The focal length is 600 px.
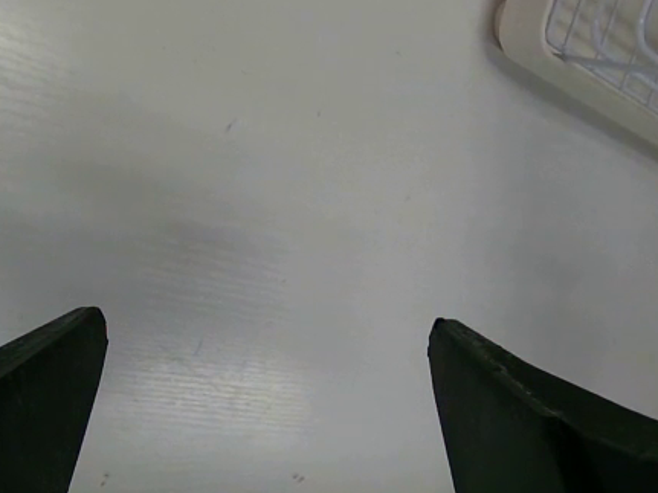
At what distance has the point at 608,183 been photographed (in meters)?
0.460

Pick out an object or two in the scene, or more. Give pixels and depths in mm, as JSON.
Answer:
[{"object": "rack", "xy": [655, 34], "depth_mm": 415}]

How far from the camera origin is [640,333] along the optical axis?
53.4 cm

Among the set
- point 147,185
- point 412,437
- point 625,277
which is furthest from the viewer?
point 625,277

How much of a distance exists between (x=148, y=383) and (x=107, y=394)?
0.020m

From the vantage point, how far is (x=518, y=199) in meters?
0.407

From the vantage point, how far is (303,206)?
12.43 inches

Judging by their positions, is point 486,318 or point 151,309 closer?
point 151,309

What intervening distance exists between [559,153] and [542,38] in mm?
122

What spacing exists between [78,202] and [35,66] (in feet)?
0.187

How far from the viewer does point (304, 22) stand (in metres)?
0.293

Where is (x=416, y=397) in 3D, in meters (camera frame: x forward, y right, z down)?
(0.396, 0.057, 0.099)

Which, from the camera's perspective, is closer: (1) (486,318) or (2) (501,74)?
(2) (501,74)

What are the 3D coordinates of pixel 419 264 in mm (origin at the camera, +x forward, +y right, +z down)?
(370, 54, 11)

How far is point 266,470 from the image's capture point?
34.1cm

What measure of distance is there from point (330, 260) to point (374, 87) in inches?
3.76

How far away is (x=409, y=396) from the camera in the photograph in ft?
1.287

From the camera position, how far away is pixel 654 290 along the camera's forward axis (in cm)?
53.0
